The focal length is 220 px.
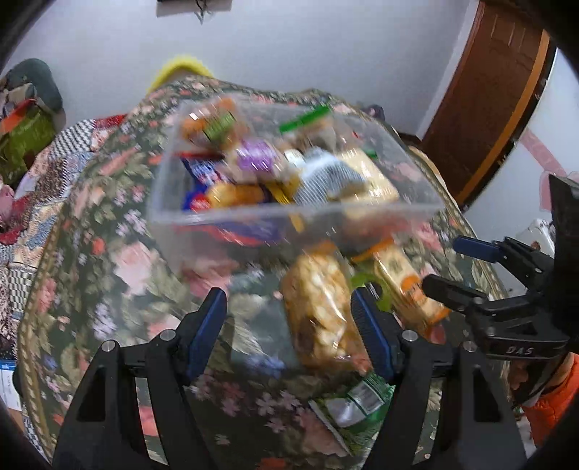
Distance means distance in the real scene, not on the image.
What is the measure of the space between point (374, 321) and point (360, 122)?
0.853ft

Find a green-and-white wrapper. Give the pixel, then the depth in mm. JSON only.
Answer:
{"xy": [355, 401], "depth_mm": 111}

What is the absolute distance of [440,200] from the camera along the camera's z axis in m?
0.191

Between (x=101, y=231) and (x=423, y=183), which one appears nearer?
(x=101, y=231)

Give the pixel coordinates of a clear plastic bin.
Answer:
(290,217)

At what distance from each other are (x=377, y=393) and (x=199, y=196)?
7.60 inches

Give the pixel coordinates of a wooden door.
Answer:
[489,90]

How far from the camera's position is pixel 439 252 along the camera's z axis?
0.242 metres

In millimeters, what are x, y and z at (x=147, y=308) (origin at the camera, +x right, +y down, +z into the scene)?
(-114, 60, 144)

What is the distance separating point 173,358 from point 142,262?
0.136m

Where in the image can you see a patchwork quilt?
(40, 182)

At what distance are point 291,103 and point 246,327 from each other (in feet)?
1.731

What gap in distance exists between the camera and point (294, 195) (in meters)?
0.173

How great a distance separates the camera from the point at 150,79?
2.840 feet

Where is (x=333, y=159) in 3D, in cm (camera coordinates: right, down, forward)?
(3.5, -6.1, 17.2)

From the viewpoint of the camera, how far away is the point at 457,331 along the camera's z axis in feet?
0.585

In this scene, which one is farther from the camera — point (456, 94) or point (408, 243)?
point (456, 94)

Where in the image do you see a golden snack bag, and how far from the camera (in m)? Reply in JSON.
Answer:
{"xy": [318, 311], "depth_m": 0.123}

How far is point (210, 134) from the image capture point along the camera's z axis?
157 millimetres

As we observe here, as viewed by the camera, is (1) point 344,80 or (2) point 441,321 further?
(1) point 344,80

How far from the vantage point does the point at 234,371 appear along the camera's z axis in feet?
0.424

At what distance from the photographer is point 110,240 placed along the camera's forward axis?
162mm
